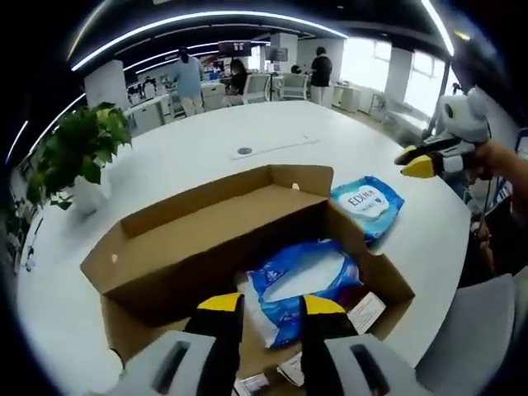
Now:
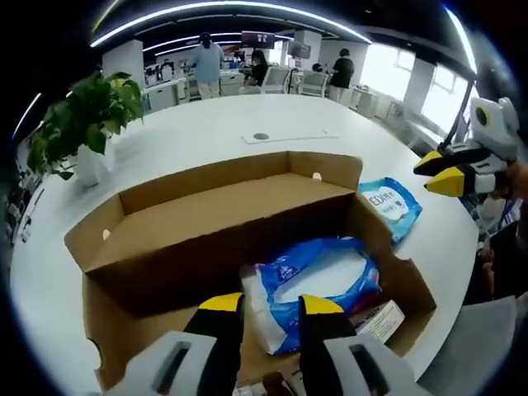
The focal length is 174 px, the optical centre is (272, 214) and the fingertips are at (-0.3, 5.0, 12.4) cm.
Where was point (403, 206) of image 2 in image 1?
[383, 202]
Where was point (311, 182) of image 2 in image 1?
[290, 193]
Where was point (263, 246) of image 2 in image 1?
[252, 254]
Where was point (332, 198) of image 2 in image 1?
[308, 207]
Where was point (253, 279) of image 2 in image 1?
[246, 284]
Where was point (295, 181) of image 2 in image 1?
[277, 193]
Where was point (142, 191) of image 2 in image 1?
[142, 217]
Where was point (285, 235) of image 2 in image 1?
[269, 244]
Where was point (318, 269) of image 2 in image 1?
[301, 270]
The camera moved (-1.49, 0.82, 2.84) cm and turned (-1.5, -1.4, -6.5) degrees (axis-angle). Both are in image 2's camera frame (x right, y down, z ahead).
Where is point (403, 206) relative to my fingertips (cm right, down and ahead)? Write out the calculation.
Same point in image 1: (383, 202)
Lens distortion: too large to triangulate
Estimated depth ≈ 23.8 cm
Right of the camera ≈ 22.5 cm
Down from the camera ≈ -1.3 cm
Offset = (right, down, depth) - fingertips = (22.5, -1.3, 23.8) - (-0.3, 5.0, 12.4) = (22.8, -6.3, 11.4) cm
Would closing now pinch that exact spot? no
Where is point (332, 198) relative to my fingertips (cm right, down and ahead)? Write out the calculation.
Same point in image 1: (308, 207)
Lens distortion: too large to triangulate
Estimated depth ≈ 16.2 cm
Right of the camera ≈ 5.8 cm
Down from the camera ≈ -1.6 cm
Offset = (right, down, depth) - fingertips = (5.8, -1.6, 16.2) - (-0.3, 5.0, 12.4) = (6.1, -6.6, 3.8) cm
Would closing now pinch that exact spot? no
